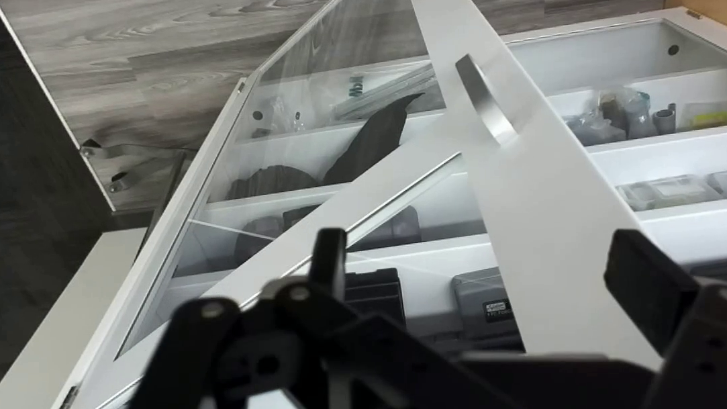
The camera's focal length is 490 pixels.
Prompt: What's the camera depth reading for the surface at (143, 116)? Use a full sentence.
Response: The surface at (143, 116) lies at roughly 62.9in from the camera.

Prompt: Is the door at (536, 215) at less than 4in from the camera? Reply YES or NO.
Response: NO

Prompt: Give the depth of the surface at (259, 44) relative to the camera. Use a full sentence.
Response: The range from the camera to the surface at (259, 44) is 57.4in.

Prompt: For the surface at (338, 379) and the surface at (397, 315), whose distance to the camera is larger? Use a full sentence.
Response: As for the surface at (338, 379) and the surface at (397, 315), the farther away is the surface at (397, 315).

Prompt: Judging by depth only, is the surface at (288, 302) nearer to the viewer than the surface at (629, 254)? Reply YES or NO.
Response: YES

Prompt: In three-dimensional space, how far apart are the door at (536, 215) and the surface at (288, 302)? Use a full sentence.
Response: Between the door at (536, 215) and the surface at (288, 302), the distance is 6.6in.

